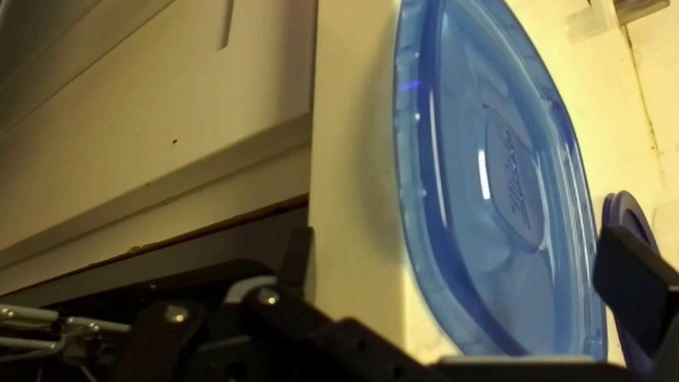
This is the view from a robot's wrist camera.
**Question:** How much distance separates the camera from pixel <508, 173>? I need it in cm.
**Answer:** approx. 21.7 cm

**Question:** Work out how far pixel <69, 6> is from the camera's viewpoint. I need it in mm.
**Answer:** approx. 552 mm

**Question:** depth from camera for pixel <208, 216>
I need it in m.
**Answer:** approx. 0.292 m

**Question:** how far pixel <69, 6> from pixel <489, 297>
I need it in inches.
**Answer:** approx. 21.8 in

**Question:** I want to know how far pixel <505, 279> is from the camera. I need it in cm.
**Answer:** approx. 19.0 cm

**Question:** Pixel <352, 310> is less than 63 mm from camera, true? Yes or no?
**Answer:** no

